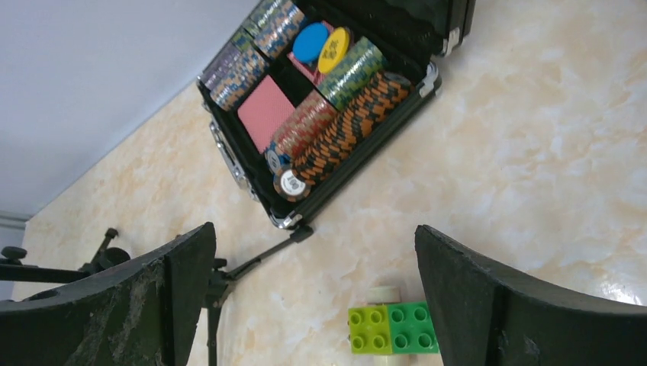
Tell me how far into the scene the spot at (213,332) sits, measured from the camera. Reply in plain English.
The camera is 347 millimeters from the spot at (213,332).

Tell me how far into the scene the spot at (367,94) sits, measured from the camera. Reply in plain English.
The camera is 304 millimeters from the spot at (367,94).

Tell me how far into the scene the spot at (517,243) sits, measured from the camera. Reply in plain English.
The camera is 241 millimeters from the spot at (517,243).

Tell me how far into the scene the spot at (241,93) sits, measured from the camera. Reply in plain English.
The camera is 428 millimeters from the spot at (241,93).

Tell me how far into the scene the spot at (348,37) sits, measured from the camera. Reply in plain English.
The camera is 340 millimeters from the spot at (348,37).

